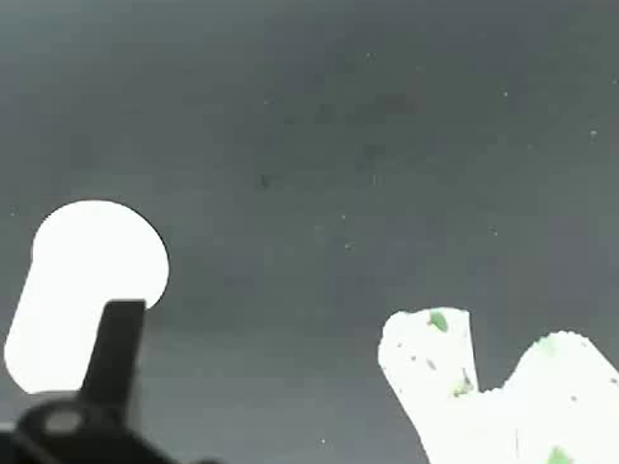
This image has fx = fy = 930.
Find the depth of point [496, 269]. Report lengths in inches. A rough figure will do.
24 inches
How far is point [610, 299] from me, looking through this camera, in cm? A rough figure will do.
61 centimeters
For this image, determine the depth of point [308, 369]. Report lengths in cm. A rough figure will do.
64 centimeters
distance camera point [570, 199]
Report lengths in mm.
576 millimeters
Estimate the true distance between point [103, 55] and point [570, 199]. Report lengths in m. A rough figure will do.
0.29 meters
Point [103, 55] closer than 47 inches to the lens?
Yes
